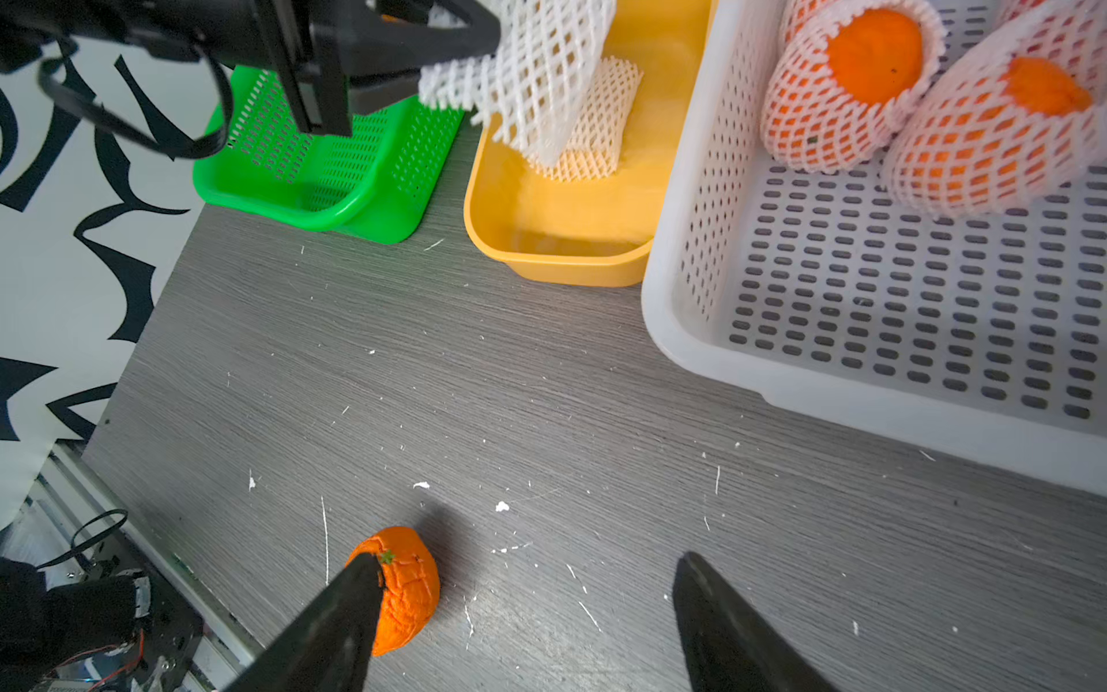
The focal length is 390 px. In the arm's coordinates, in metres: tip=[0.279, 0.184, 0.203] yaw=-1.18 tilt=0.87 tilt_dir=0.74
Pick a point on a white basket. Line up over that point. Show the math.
White basket: at (908, 327)
Spot straight below the gripper: (639, 524)
Error right in the image ≈ 0.166 m
Error up in the image ≈ 0.107 m
Image right, in the arm's axes = (cos(yaw), sin(yaw)) = (cos(-1.18), sin(-1.18)) = (0.381, -0.925)
Image up, in the arm's axes = (-sin(yaw), cos(yaw)) = (0.925, 0.381)
Move = error right · image right + error up · image up = 0.166 · (0.381, -0.925) + 0.107 · (0.925, 0.381) = (0.162, -0.113) m
Goal = tip + move = (0.279, 0.184) + (0.162, -0.113) = (0.441, 0.071) m
Length of the move = √(0.162² + (-0.113)²) = 0.198 m
Lined up to begin with (within 0.02 m)? 0.198 ≥ 0.02, so no
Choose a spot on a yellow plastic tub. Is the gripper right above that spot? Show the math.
Yellow plastic tub: at (563, 232)
Spot straight below the gripper: (639, 524)
Error right in the image ≈ -0.046 m
Error up in the image ≈ 0.217 m
Image right, in the arm's axes = (cos(yaw), sin(yaw)) = (cos(-1.18), sin(-1.18)) = (0.381, -0.925)
Image up, in the arm's axes = (-sin(yaw), cos(yaw)) = (0.925, 0.381)
Move = error right · image right + error up · image up = -0.046 · (0.381, -0.925) + 0.217 · (0.925, 0.381) = (0.183, 0.125) m
Goal = tip + move = (0.279, 0.184) + (0.183, 0.125) = (0.462, 0.309) m
Length of the move = √(0.183² + 0.125²) = 0.222 m
Lined up (within 0.02 m)? 0.222 ≥ 0.02, so no
